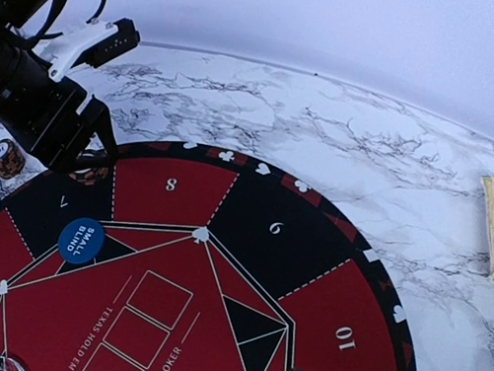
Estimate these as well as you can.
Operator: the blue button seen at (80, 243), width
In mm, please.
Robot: around 49 mm
